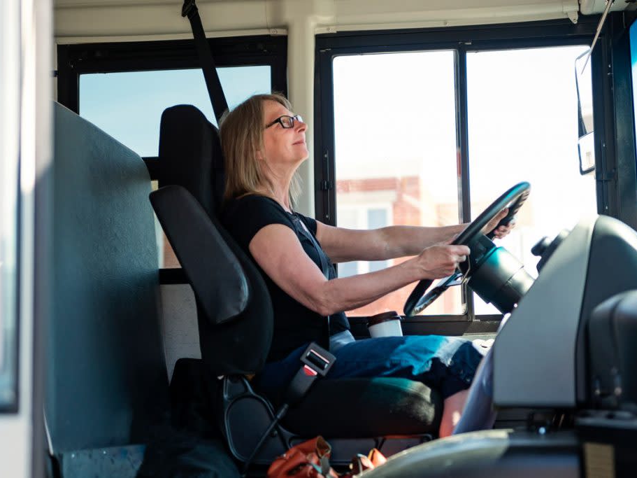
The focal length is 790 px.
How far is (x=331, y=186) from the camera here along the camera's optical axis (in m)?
2.88

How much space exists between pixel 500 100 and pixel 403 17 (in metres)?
0.47

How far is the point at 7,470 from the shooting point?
102 centimetres

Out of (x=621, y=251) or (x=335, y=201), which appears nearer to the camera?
(x=621, y=251)

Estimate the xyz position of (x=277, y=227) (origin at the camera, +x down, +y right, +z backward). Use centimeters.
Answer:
(-3, -11, -213)

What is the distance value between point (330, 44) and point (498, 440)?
6.89 feet

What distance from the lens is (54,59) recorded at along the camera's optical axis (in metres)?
3.04

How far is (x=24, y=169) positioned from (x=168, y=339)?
1.83m

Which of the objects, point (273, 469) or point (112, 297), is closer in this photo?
point (273, 469)

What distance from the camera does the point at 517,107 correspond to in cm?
294

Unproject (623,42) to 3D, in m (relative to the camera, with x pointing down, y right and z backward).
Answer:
(-0.70, 1.09, -2.79)

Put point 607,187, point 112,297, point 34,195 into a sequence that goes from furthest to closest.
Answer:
point 607,187
point 112,297
point 34,195

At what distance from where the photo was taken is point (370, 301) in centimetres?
204

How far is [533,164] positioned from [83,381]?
1.83 m

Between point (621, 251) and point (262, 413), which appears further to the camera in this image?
point (262, 413)

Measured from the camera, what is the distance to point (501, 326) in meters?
1.20

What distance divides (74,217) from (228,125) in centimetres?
65

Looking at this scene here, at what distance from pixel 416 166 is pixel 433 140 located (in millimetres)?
145

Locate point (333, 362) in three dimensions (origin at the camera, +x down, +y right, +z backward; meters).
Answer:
(0.30, 0.04, -1.90)

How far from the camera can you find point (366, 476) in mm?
1139

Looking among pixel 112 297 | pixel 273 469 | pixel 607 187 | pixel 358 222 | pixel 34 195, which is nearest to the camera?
pixel 34 195

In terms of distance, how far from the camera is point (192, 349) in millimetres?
2792

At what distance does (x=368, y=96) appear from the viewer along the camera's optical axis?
2923 millimetres
